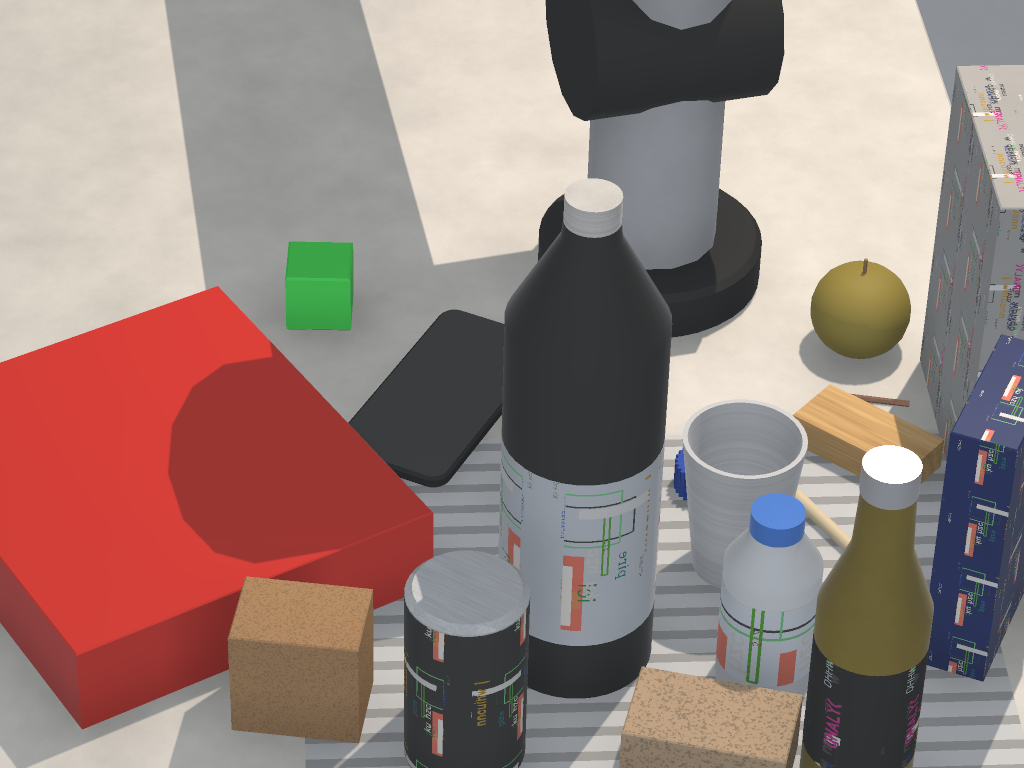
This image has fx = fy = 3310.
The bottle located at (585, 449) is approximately 0.09 m in width.
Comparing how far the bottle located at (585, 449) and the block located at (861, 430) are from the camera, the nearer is the bottle.
